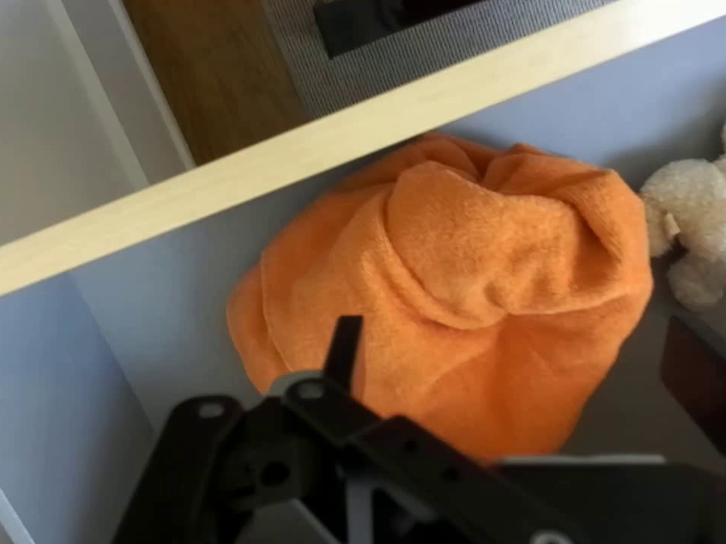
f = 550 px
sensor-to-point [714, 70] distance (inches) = 15.6
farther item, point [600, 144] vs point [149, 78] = point [149, 78]
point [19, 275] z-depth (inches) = 11.7
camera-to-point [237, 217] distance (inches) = 17.9
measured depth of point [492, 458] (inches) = 13.3
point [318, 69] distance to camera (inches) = 36.0
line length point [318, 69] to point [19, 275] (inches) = 27.9
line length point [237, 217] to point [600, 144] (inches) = 11.4
